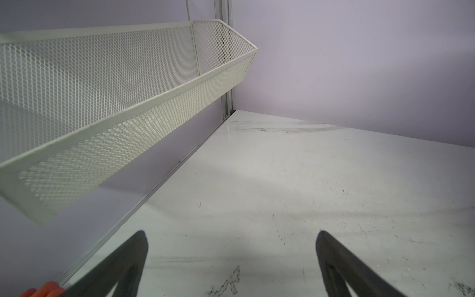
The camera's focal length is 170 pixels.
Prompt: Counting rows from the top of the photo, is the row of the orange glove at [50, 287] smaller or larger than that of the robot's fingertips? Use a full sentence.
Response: The row number is larger for the orange glove at [50, 287].

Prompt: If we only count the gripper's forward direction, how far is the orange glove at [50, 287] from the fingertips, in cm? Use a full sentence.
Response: Along the tool axis, the orange glove at [50, 287] sits beyond the tool tip by 4.3 cm.

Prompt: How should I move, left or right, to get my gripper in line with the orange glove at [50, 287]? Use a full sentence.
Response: Measured against the claw, the orange glove at [50, 287] lies left.

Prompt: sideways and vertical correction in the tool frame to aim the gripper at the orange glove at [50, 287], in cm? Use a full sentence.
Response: It's 20.5 cm left and 13.0 cm down in the gripper's frame.

